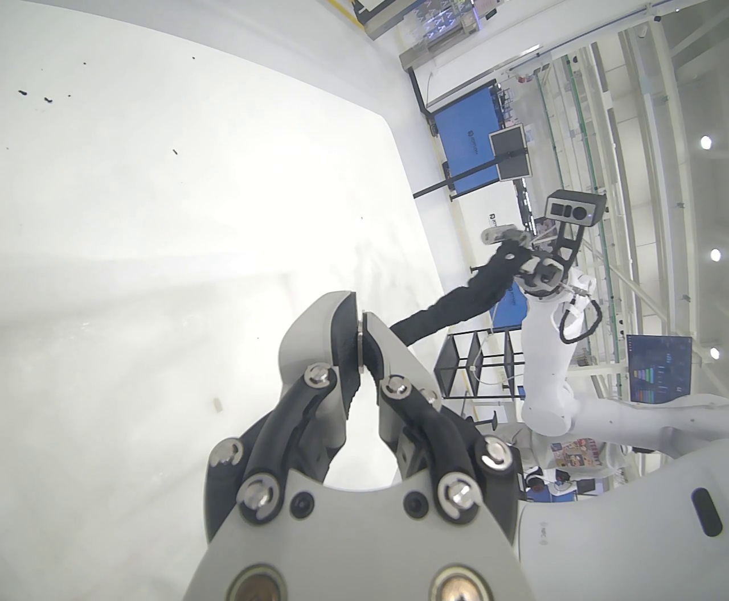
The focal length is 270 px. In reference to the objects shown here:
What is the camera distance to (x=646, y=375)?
290.6 centimetres

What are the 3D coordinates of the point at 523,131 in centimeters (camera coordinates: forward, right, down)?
(202.6, 127.4, -140.9)

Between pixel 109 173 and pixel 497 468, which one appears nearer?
pixel 497 468

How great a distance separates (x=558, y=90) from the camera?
383.4 cm

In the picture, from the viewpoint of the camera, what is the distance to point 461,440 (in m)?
0.073

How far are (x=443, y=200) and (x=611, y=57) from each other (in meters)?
3.068

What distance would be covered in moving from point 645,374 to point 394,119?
4139mm

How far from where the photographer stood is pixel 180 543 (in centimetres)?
17.0

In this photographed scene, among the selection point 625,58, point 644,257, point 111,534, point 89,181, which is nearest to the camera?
point 111,534

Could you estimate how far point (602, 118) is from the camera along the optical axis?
146.03 inches

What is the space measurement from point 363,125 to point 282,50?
181.4 cm

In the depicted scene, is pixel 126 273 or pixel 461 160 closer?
pixel 126 273

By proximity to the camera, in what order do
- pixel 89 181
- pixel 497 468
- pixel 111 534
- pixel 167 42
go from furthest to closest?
pixel 167 42 → pixel 89 181 → pixel 111 534 → pixel 497 468

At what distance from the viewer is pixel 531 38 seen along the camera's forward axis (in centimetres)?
299.0

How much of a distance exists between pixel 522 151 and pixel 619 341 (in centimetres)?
431.2

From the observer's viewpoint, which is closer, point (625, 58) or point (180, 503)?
point (180, 503)

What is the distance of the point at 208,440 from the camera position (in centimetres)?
19.5

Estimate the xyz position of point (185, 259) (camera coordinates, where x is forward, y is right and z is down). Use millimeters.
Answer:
(215, -140, -43)

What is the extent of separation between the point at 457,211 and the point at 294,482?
4.756m

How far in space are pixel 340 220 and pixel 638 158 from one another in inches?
227.59

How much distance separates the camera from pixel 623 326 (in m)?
4.424

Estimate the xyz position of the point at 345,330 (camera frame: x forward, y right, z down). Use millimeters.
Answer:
(113, -6, 8)

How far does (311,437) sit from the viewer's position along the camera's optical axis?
8.4cm
